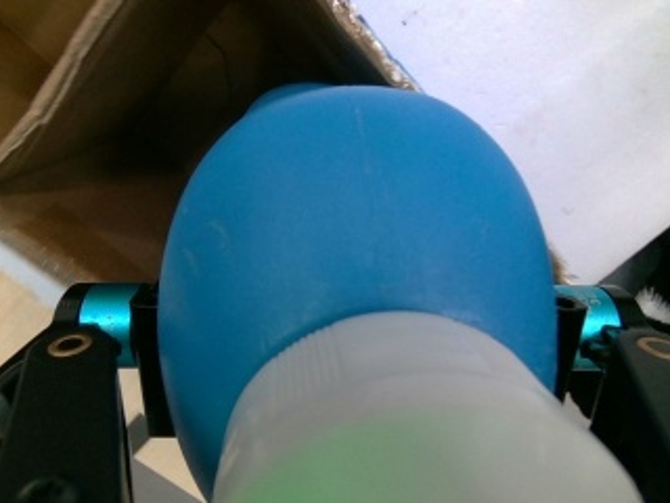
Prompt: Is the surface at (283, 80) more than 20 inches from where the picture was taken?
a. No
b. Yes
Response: a

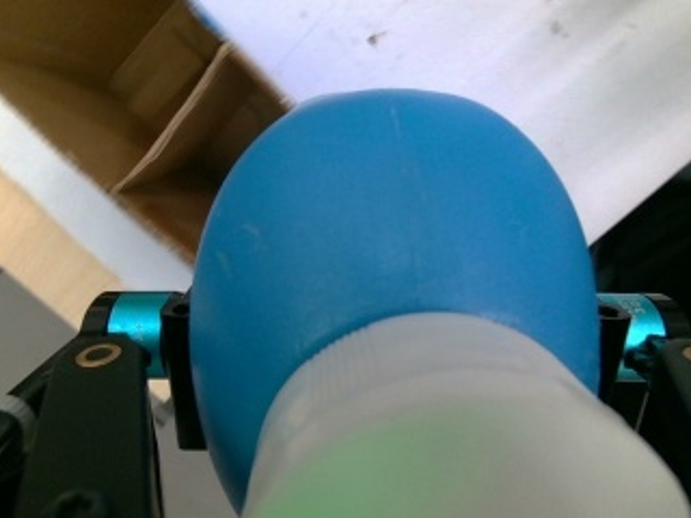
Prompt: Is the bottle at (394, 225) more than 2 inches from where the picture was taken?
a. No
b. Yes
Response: b

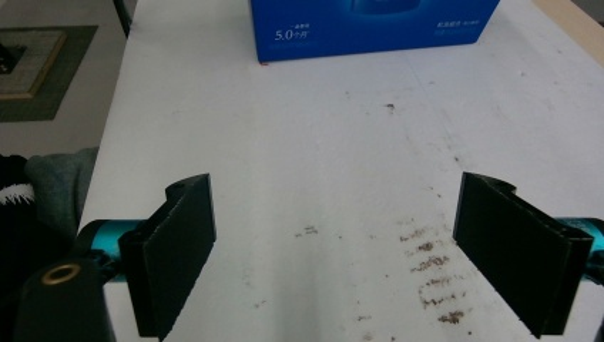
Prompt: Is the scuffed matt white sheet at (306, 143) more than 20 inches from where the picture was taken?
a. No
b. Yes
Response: a

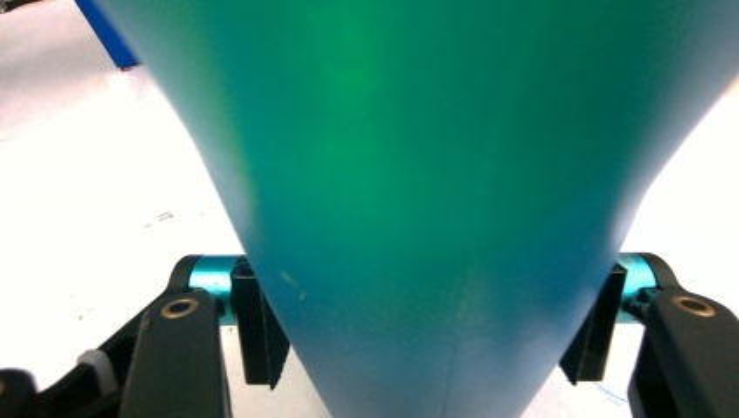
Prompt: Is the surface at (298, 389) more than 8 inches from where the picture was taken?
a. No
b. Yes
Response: a

